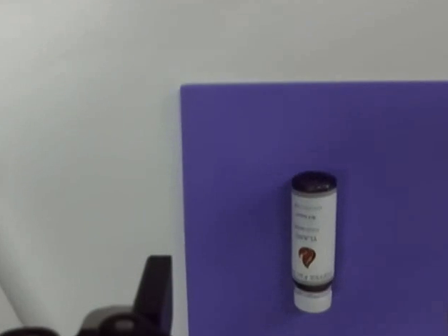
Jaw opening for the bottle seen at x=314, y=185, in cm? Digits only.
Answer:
2.3
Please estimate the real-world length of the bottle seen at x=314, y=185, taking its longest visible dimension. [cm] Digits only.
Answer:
8.1
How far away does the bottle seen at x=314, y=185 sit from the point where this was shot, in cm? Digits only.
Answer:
27.2
